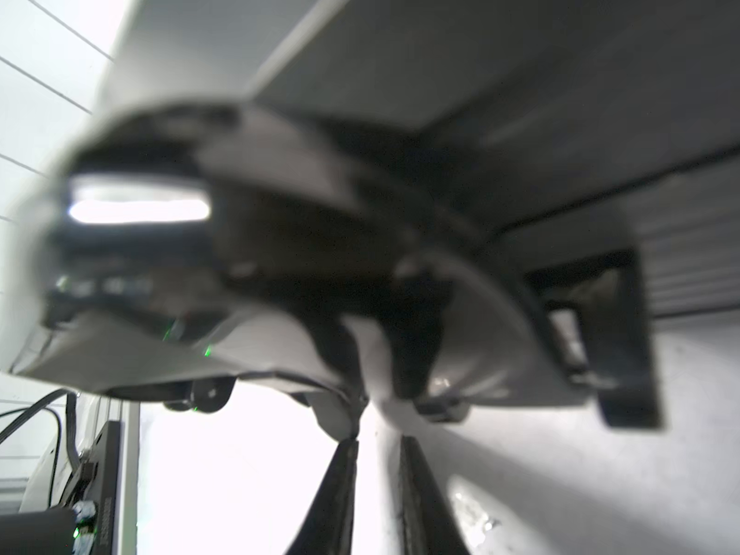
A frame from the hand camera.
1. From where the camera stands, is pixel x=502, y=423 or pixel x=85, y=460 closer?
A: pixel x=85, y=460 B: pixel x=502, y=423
B
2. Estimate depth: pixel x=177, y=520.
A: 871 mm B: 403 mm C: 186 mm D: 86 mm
C
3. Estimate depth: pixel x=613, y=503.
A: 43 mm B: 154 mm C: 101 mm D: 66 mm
D
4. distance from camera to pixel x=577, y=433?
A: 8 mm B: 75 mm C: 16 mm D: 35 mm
B
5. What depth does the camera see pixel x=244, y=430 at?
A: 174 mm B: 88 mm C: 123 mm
A
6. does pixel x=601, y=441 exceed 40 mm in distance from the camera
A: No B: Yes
B
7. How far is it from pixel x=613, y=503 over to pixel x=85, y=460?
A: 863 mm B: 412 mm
B
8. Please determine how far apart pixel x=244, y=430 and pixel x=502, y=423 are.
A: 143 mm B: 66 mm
A
